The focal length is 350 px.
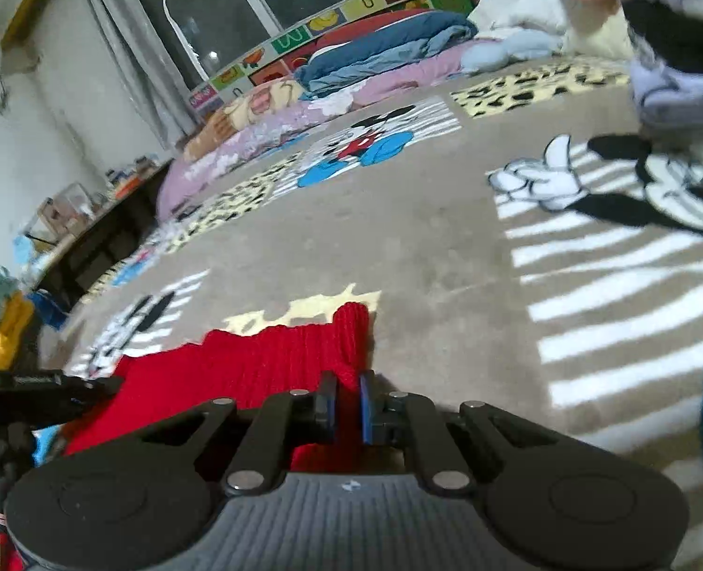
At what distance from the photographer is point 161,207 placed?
1.38 m

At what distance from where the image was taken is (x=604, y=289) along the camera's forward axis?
0.412ft

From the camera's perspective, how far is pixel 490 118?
359 mm

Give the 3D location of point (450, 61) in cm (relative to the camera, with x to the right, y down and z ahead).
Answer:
(26.5, -60.5, 77.6)

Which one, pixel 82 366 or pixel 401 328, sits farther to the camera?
pixel 82 366

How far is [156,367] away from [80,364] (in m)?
0.31

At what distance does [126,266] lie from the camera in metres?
0.82

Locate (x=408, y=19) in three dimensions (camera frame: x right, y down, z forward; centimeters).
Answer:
(17.8, -82.6, 84.4)

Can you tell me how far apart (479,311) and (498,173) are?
14.5 centimetres

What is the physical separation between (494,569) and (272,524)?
0.113 ft

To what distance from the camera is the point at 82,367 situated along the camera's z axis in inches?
15.19

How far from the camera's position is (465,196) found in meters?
0.24

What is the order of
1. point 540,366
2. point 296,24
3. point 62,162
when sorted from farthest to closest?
point 62,162, point 296,24, point 540,366

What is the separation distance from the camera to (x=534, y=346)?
0.13 meters

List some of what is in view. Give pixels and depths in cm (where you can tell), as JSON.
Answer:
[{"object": "sweater", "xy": [277, 363], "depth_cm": 17.0}, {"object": "window", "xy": [274, 4]}]

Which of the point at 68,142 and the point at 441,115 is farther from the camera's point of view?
the point at 68,142

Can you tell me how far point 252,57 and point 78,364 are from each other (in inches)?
57.05

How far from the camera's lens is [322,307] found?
0.723 feet
